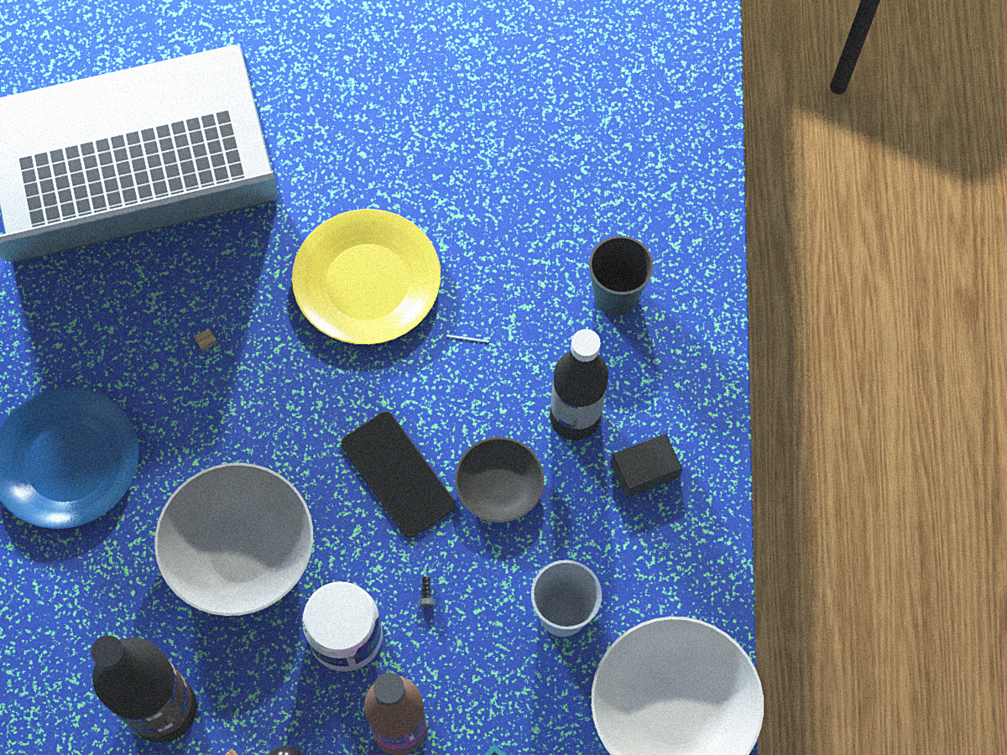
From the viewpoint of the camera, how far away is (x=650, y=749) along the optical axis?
6.228 ft

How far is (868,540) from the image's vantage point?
2.626m

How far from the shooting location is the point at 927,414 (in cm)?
269.9

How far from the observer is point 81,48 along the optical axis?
221.2 centimetres

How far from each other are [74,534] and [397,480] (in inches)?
14.69

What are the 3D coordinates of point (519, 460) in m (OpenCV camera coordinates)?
(0.019, 0.097, 2.012)

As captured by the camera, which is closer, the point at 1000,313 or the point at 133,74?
the point at 133,74

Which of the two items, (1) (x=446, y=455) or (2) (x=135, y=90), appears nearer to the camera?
(1) (x=446, y=455)

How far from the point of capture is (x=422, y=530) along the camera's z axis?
1.984 metres

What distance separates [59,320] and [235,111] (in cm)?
34.1

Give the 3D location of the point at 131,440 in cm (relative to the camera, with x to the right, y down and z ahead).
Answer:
(-42.9, 7.3, 200.3)

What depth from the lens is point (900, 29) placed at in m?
2.946

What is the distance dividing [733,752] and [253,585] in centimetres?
56.3

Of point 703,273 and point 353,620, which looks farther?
point 703,273

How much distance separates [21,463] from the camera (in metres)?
2.007

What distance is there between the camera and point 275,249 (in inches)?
83.25

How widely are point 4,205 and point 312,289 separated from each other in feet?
1.295
